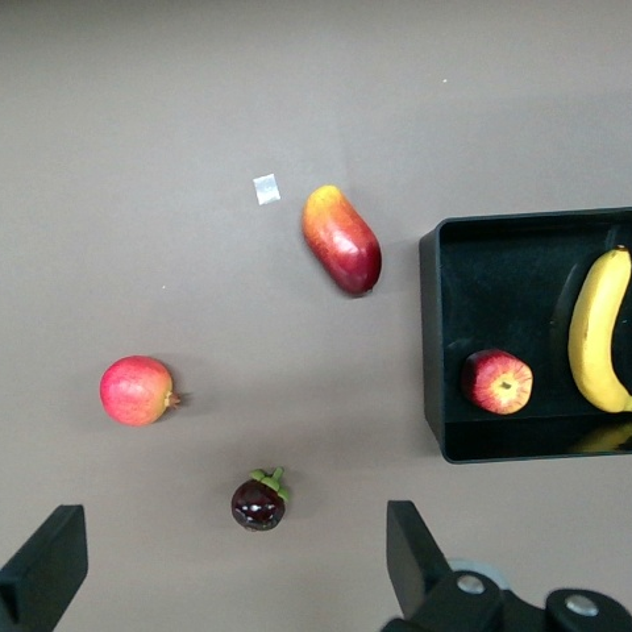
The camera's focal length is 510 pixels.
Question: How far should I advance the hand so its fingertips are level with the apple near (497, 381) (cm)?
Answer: The apple near (497, 381) is 36.6 cm ahead.

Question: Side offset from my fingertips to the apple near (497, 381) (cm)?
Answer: I'd say 24.5 cm right.

